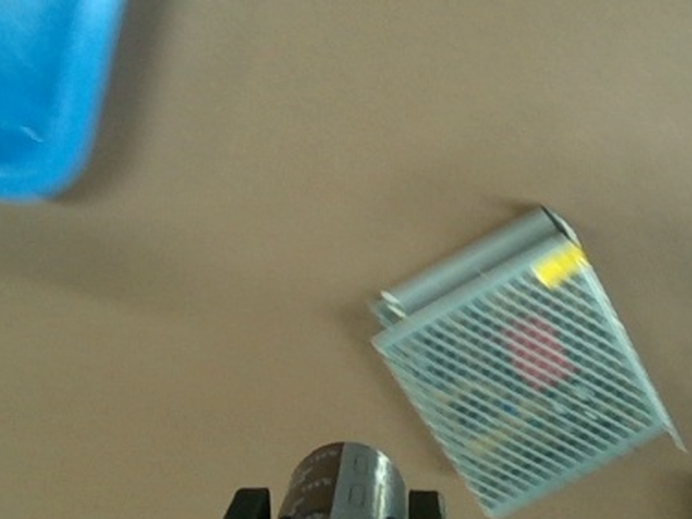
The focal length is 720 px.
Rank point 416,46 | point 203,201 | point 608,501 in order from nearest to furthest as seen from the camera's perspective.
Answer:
point 416,46
point 203,201
point 608,501

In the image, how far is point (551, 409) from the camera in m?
0.32

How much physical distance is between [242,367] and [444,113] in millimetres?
158

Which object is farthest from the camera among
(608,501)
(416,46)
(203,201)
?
(608,501)

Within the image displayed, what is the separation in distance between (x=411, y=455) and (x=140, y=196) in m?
0.19

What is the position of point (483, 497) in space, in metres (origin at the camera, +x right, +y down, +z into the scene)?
(0.065, 0.113, 0.331)

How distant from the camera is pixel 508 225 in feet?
1.10

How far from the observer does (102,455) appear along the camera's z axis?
375mm

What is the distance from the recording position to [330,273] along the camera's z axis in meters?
0.34

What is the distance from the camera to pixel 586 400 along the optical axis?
12.41 inches

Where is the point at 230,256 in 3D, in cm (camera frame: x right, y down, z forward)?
(-5.4, -0.1, 34.5)

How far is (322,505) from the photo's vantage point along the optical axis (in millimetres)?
147

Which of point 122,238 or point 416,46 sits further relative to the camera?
point 122,238

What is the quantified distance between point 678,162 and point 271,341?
0.21m

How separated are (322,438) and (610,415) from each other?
0.14 meters

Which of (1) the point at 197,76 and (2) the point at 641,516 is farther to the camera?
(2) the point at 641,516

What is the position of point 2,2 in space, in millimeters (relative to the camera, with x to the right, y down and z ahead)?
(-148, -110, 317)

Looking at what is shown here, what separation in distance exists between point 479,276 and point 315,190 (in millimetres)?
87

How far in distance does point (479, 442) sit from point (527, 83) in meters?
0.16

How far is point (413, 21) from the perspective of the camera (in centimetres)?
31.4

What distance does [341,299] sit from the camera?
13.72 inches

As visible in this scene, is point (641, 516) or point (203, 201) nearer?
point (203, 201)

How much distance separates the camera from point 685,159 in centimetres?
32.4
